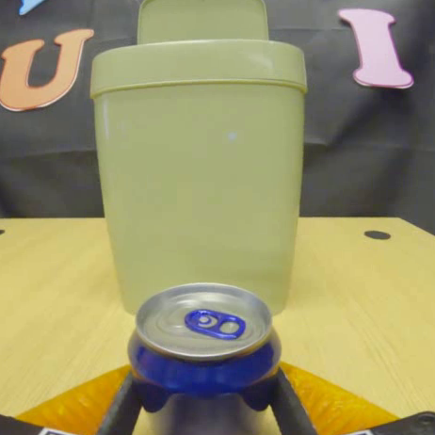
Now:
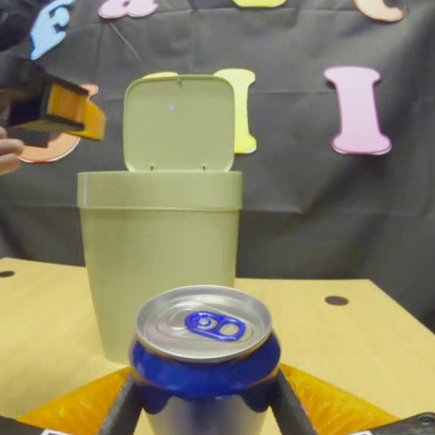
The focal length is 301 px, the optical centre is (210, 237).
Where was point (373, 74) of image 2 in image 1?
[387, 17]
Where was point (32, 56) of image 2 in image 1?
[20, 11]
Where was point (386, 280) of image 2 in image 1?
[418, 217]
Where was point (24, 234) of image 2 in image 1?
[13, 189]
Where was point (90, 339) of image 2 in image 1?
[104, 286]
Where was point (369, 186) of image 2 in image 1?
[393, 121]
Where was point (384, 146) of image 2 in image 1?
[407, 81]
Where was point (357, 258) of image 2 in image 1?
[388, 192]
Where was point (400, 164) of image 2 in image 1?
[422, 101]
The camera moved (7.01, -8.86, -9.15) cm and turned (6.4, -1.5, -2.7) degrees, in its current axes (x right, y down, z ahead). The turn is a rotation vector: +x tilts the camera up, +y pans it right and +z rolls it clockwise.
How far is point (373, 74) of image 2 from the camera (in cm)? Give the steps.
Match in image 1: (387, 17)
Lens distortion: too large to triangulate
Depth by eye ≈ 63.2 cm
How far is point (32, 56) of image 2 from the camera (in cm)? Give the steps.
Match in image 1: (20, 11)
Lens distortion: too large to triangulate
Depth by eye ≈ 78.1 cm
